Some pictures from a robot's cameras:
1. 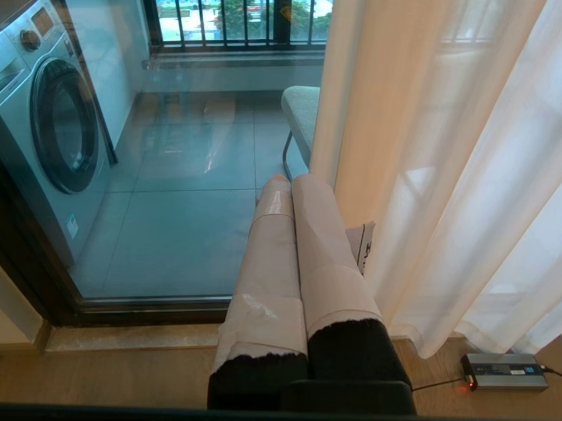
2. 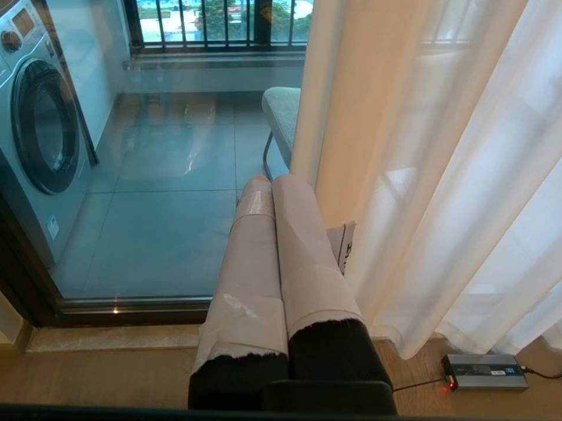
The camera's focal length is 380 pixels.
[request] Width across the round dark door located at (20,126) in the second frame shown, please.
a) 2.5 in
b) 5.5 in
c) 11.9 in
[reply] b) 5.5 in
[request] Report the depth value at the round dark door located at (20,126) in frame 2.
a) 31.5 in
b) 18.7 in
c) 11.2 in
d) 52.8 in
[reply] a) 31.5 in
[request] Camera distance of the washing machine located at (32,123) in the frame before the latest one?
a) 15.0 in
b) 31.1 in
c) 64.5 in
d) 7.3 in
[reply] b) 31.1 in
